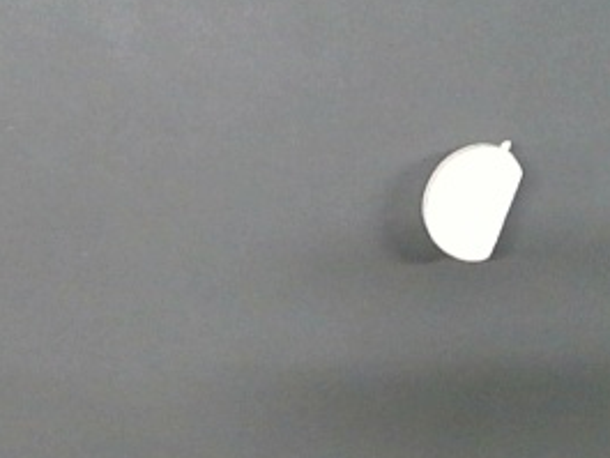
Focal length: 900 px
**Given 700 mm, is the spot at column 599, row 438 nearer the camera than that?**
yes

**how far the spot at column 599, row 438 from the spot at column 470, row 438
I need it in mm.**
approximately 76 mm

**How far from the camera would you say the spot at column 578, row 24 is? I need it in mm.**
approximately 502 mm

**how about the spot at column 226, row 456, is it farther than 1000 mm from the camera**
no

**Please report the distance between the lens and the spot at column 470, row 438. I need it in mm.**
approximately 548 mm

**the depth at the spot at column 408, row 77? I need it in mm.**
approximately 509 mm

